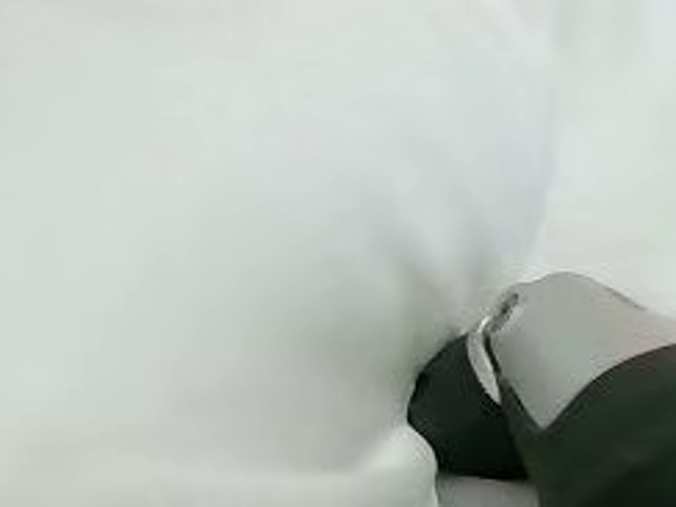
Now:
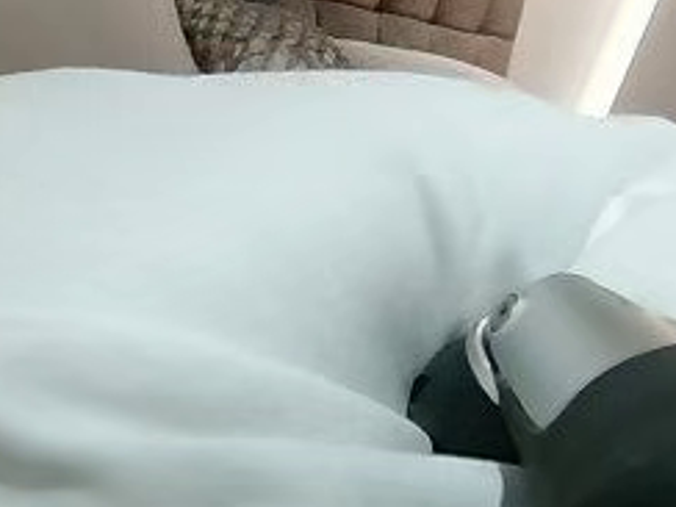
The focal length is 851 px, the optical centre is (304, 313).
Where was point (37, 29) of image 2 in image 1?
out of view
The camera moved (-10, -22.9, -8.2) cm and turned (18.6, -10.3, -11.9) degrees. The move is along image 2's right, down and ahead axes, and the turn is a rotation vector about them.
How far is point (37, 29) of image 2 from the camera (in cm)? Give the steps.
In image 1: out of view, so can't triangulate
Depth ≈ 97.8 cm
